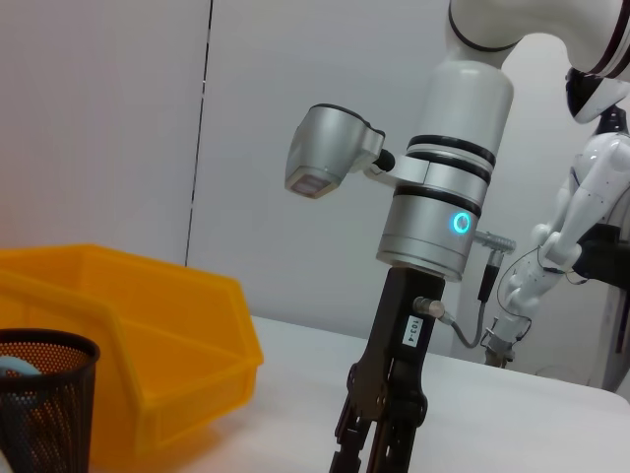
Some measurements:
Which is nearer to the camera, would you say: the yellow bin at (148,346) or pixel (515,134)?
The nearer one is the yellow bin at (148,346).
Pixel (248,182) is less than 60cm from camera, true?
Nope
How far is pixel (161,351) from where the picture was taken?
Approximately 53.3cm.
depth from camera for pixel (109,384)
Around 39.3cm.
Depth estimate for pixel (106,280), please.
It's about 56.4cm away.
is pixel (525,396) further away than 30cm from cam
Yep
